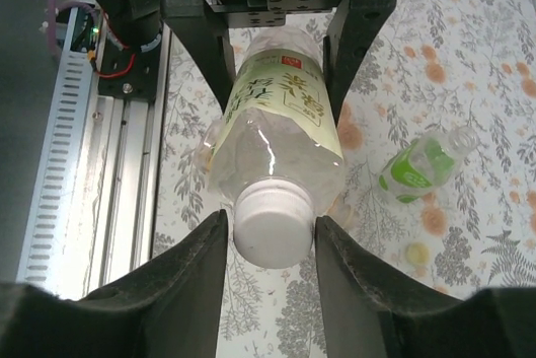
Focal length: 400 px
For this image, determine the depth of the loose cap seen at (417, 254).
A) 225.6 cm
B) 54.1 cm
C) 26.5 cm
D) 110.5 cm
B
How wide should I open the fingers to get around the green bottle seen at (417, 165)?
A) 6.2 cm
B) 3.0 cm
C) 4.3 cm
A
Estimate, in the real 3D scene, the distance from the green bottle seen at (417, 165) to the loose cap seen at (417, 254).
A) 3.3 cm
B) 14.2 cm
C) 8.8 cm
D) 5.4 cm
B
